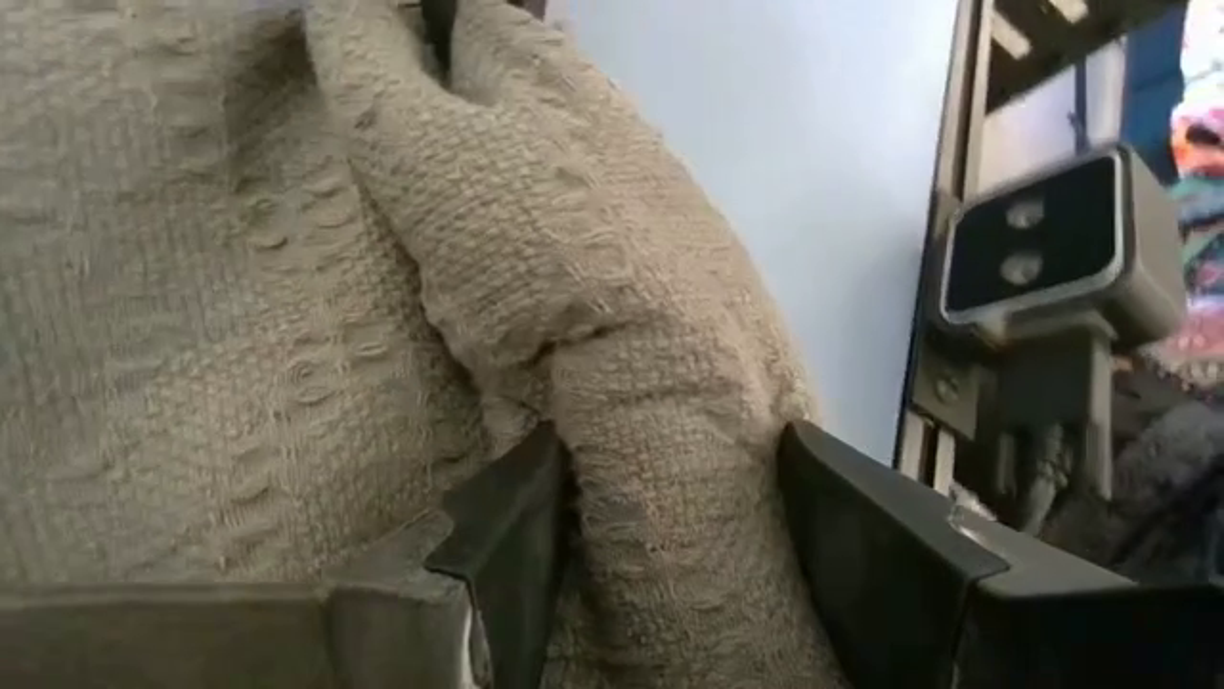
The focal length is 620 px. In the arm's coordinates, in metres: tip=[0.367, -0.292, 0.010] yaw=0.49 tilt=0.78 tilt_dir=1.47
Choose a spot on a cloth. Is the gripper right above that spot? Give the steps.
Cloth: at (354, 265)
Spot straight below the gripper: (674, 459)
Gap right in the picture ≈ -0.054 m
Gap up in the picture ≈ 0.031 m
Picture right, in the arm's axes = (cos(yaw), sin(yaw)) = (cos(0.49), sin(0.49)) = (0.882, 0.471)
Picture up, in the arm's axes = (-sin(yaw), cos(yaw)) = (-0.471, 0.882)
Move = gap right × picture right + gap up × picture up = -0.054 × (0.882, 0.471) + 0.031 × (-0.471, 0.882) = (-0.062, 0.002) m
Goal = tip + move = (0.367, -0.292) + (-0.062, 0.002) = (0.305, -0.290) m
Length of the move = √((-0.062)² + 0.002²) = 0.062 m
Lined up (within 0.02 m)? 0.062 ≥ 0.02, so no
